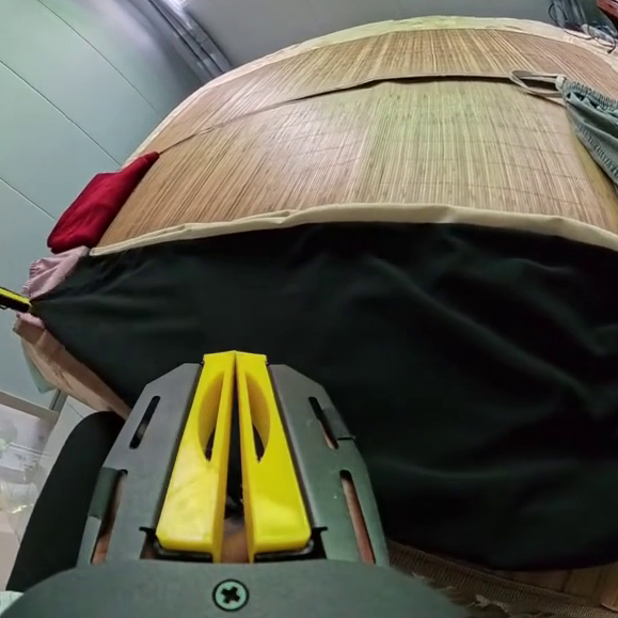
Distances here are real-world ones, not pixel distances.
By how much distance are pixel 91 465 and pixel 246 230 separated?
38.4 cm

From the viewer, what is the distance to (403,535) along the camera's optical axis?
0.168 m

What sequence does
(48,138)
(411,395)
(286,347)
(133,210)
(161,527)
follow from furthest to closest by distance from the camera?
1. (48,138)
2. (133,210)
3. (286,347)
4. (411,395)
5. (161,527)

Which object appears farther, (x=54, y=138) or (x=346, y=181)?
(x=54, y=138)

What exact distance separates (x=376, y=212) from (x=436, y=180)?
0.115 metres

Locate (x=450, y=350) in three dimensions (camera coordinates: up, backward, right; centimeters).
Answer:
(-2.9, -23.1, 11.6)

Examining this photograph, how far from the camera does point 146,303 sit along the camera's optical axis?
40.7 centimetres

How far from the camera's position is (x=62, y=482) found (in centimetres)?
24.3

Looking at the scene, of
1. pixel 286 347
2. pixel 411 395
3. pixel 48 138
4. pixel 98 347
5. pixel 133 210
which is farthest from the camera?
pixel 48 138

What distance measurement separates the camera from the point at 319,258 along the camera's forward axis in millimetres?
332

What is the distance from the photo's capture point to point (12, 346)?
1.079 meters

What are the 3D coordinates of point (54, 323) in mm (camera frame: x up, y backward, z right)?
(-8, -508, -567)

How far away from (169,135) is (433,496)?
1.294 m

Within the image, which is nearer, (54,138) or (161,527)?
(161,527)

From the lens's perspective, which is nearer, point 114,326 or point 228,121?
point 114,326

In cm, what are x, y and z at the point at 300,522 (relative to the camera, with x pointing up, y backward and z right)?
(-4.7, -5.6, 0.0)

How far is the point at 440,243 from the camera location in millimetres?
281

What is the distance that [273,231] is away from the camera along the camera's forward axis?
15.05 inches

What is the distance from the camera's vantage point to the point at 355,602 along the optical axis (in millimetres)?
36

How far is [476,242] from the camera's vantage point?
10.44 inches

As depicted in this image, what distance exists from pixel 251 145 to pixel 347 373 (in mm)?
558

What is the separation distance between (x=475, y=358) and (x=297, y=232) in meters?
0.241

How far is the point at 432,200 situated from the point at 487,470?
0.949 ft
